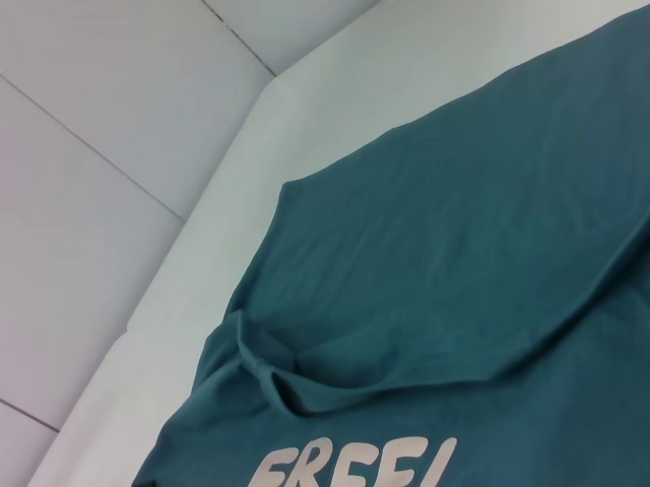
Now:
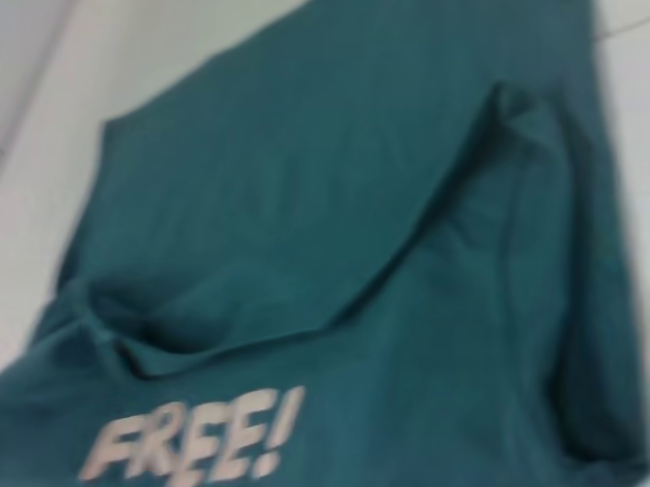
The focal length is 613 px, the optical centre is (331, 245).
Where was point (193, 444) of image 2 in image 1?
[341, 481]
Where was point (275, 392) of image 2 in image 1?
[429, 440]
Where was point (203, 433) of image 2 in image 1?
[351, 471]
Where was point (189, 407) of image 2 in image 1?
[339, 444]
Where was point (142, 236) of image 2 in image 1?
[309, 284]
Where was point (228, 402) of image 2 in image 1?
[379, 444]
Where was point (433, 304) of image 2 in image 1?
[612, 368]
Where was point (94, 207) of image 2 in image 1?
[268, 256]
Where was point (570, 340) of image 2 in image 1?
out of view
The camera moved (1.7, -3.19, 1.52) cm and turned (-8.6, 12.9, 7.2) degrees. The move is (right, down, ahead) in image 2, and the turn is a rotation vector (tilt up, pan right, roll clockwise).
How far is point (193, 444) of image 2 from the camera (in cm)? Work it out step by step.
Match in image 1: (341, 481)
Lens distortion: small
Corrected for the turn = (341, 481) rotated by (8.6, -12.9, -7.2) degrees = (227, 389)
Disparity in y = 389 - 444 = -55 px
Pixels from centre = 389 - 245 = 144 px
Depth = (focal length * move down - pixels from centre * move ahead) / disparity = (613 * (-3.19) - 144 * 1.52) / (-55) = (-1955.47 - 218.88) / (-55) = -2174.35 / (-55) = 39.5 cm
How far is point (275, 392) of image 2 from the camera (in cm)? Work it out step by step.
Match in image 1: (429, 440)
Lens distortion: small
Corrected for the turn = (429, 440) rotated by (8.6, -12.9, -7.2) degrees = (306, 336)
Disparity in y = 336 - 392 = -56 px
Pixels from centre = 336 - 245 = 91 px
Depth = (focal length * move down - pixels from centre * move ahead) / disparity = (613 * (-3.19) - 91 * 1.52) / (-56) = (-1955.47 - 138.32) / (-56) = -2093.79 / (-56) = 37.4 cm
